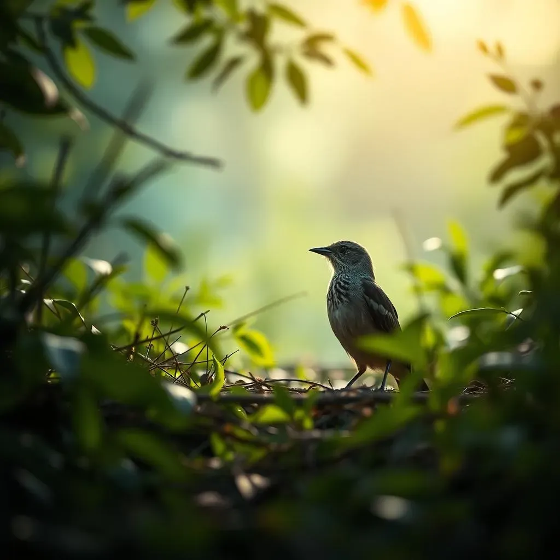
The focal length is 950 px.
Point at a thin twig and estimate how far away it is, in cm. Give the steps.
Location: (54, 195)
Endpoints: (38, 323), (65, 136)
Size in the image = √((65 − 38)² + (323 − 136)²) = 189 px
True size ≈ 15.7 cm
Depth = focal length × true size ÷ size in the image = 950 × 15.7 ÷ 189 = 78.9 cm
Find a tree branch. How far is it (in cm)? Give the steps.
Location: (110, 116)
Endpoints: (35, 21), (219, 167)
Size in the image = √((219 − 35)² + (167 − 21)²) = 235 px
True size ≈ 21.8 cm
Depth = focal length × true size ÷ size in the image = 950 × 21.8 ÷ 235 = 88.1 cm
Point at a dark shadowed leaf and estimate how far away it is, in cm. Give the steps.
Location: (152, 451)
Endpoints: (118, 430), (185, 473)
Size in the image = √((185 − 118)² + (473 − 430)²) = 80 px
True size ≈ 6.1 cm
Depth = focal length × true size ÷ size in the image = 950 × 6.1 ÷ 80 = 72.4 cm
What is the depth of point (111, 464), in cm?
71.4
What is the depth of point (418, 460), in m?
0.786
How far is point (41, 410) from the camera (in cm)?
81.1
